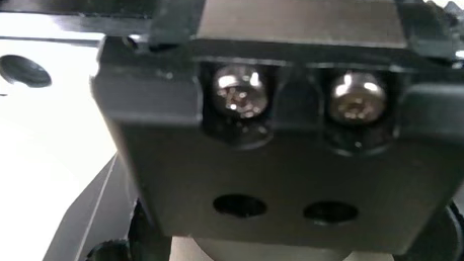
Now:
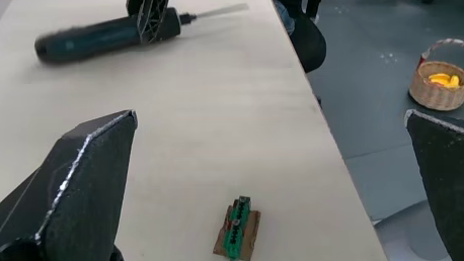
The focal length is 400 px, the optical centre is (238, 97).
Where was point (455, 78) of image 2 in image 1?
out of view
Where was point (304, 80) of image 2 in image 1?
out of view
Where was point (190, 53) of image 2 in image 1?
out of view
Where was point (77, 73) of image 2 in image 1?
out of view
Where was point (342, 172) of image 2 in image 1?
out of view
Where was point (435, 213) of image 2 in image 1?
on the gripper
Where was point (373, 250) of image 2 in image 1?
out of view
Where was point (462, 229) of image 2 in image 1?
on the gripper
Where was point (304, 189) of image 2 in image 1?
out of view
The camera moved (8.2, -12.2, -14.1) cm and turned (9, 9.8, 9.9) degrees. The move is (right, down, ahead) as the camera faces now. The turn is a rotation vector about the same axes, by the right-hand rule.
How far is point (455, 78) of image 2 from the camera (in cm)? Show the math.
In image 1: out of view, so can't triangulate
Estimated depth ≈ 133.2 cm
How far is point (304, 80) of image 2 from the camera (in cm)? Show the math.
In image 1: out of view, so can't triangulate
Estimated depth ≈ 43.4 cm
